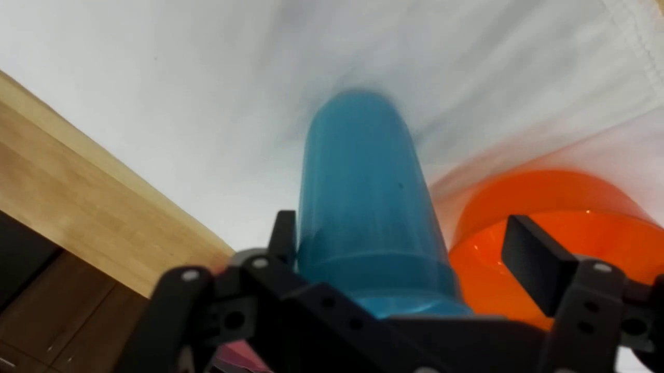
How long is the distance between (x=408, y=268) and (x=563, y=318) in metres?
0.05

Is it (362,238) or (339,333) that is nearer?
(339,333)

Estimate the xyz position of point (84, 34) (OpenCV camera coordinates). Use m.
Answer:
(-0.153, -0.094, 0.236)

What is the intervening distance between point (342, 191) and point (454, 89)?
0.09m

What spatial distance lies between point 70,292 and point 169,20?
95.08 inches

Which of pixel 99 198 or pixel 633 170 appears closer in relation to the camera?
pixel 633 170

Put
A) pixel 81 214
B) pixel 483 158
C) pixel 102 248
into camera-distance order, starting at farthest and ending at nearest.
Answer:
pixel 102 248 → pixel 81 214 → pixel 483 158

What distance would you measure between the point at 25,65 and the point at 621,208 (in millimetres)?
371

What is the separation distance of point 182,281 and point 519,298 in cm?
23.2

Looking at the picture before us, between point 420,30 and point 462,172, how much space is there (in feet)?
0.29

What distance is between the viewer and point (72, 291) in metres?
2.11

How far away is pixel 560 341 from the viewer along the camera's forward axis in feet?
0.25

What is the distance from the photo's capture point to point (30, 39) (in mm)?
246

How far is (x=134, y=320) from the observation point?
2.32 meters

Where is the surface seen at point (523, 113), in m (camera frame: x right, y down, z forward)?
(0.100, -0.038, 0.200)

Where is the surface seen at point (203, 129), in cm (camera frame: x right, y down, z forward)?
(-8.8, -4.0, 26.1)

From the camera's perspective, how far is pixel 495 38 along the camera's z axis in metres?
0.18

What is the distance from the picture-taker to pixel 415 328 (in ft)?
0.30

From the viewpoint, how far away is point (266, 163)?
267 millimetres

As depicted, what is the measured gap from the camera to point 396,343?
75 mm

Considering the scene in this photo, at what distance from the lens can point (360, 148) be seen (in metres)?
0.17

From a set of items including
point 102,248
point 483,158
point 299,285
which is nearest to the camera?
point 299,285

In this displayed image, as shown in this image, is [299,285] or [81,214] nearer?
[299,285]
